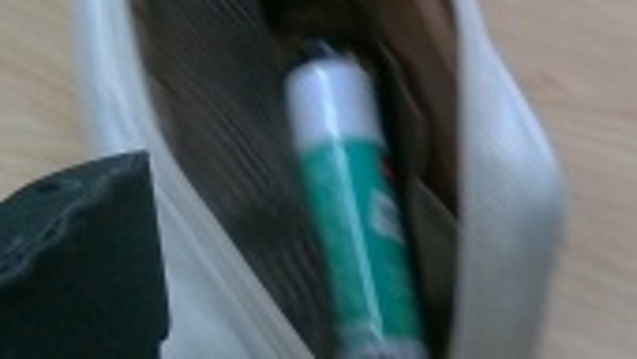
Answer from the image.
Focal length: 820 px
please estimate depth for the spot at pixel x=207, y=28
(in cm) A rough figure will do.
That's 25 centimetres.
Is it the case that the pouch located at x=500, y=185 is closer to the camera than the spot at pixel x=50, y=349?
No.
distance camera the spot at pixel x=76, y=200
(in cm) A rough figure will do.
The spot at pixel x=76, y=200 sits about 8 centimetres away.
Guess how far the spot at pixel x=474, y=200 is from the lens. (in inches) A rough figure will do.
Close to 6 inches.
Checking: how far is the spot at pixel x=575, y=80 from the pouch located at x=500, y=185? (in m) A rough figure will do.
0.16 metres
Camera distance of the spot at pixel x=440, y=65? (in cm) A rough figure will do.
Depth: 17 centimetres.
